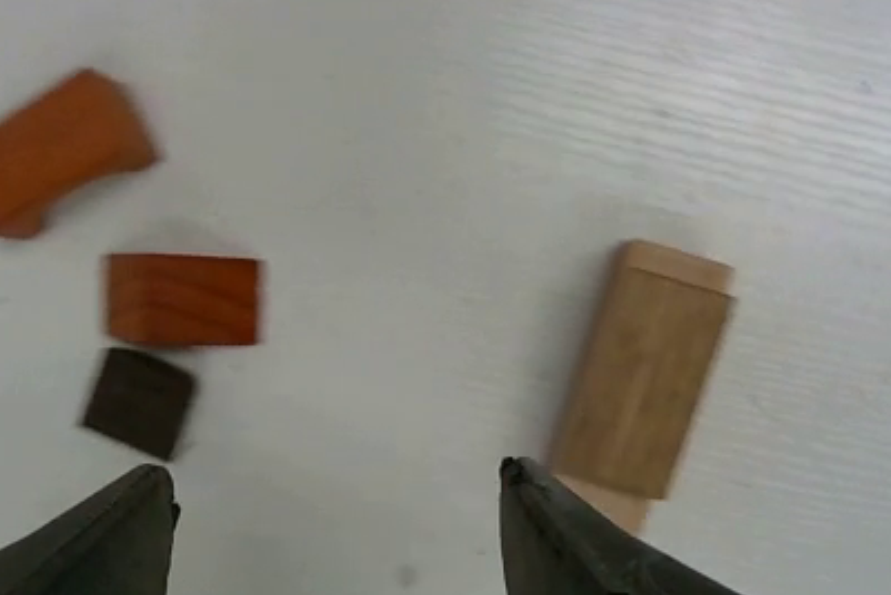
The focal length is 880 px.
If the arm picks up the grainy brown block at column 664, row 308 and sets it down on the brown wooden block at column 81, row 134, is its sideways motion in the image leftward?
yes
If a marble started at the grainy brown block at column 664, row 308 and rolled straight toward the right edge of the photo, would it cross the photo's centre line?
no
